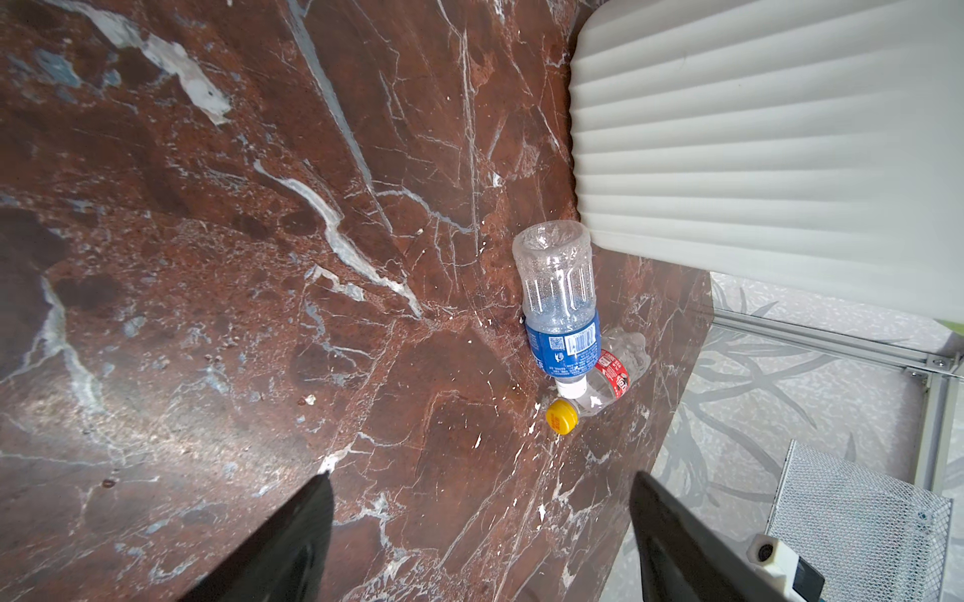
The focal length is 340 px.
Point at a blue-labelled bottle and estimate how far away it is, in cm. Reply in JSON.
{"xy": [550, 247], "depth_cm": 26.7}
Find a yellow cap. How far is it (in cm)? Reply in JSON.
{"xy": [560, 415], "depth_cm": 33.8}
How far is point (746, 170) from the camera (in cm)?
21.4
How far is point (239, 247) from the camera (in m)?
0.165
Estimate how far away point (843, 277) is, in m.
0.203
